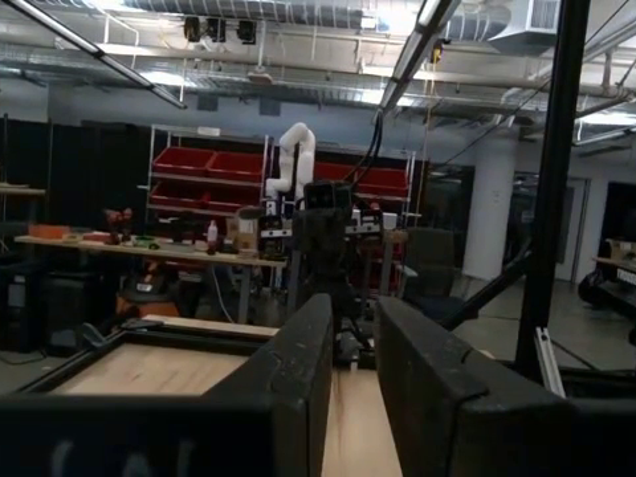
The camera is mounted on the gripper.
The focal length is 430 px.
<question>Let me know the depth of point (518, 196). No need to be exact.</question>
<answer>~4.7 metres</answer>
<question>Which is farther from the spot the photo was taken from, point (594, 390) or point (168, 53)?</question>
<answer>point (168, 53)</answer>
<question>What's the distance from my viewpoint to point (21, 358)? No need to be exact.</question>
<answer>~2.7 metres</answer>
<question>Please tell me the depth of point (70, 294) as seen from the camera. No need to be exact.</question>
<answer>~2.7 metres</answer>
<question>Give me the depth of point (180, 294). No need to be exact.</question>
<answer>~2.9 metres</answer>
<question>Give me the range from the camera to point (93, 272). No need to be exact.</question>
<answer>~2.8 metres</answer>
